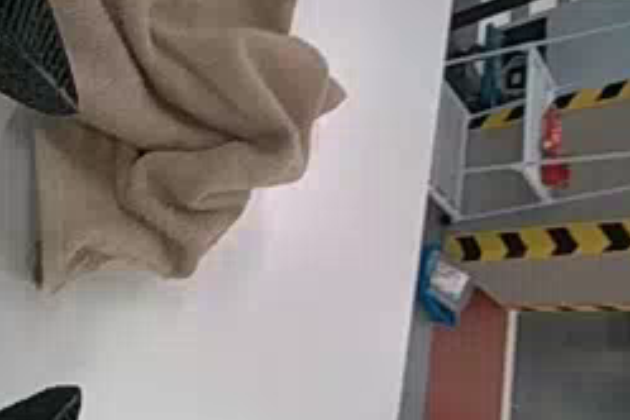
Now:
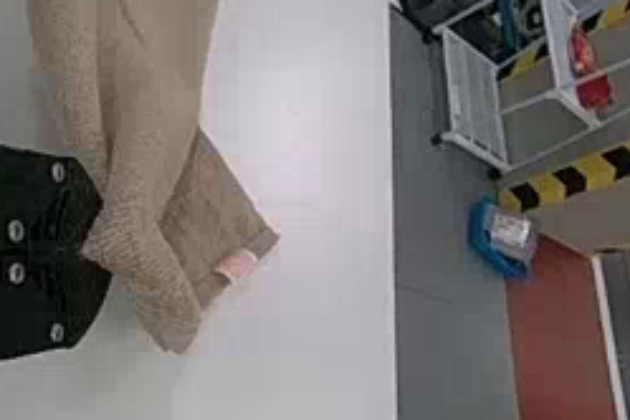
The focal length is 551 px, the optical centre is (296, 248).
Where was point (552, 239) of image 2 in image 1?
[483, 290]
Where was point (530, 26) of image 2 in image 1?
[508, 85]
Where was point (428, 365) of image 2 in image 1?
hidden
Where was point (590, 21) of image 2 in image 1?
[564, 99]
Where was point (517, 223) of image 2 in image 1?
[456, 274]
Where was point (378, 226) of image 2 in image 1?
[393, 377]
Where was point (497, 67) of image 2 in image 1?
[470, 116]
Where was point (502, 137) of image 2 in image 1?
[460, 188]
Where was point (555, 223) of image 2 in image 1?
[489, 278]
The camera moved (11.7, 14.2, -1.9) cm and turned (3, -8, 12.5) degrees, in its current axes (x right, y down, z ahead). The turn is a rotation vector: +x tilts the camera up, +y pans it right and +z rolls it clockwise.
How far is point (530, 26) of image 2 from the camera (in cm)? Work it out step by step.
Match in image 1: (508, 85)
Lens distortion: small
Corrected for the turn = (508, 85) rotated by (-3, 8, -12.5) degrees = (557, 55)
Parallax in y = 55 - 26 = 29 px
Pixels from centre = 55 - 248 = -193 px
Depth = (focal length · move down - pixels from centre · move ahead) / parallax = (551 · 14.2 - (-193) · (-1.9)) / 29 = (7824.2 - 366.7) / 29 = 7457.5 / 29 = 257.2 cm
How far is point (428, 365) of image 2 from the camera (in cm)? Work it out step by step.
Match in image 1: hidden, so can't triangulate
Estimated depth ≈ 177.9 cm
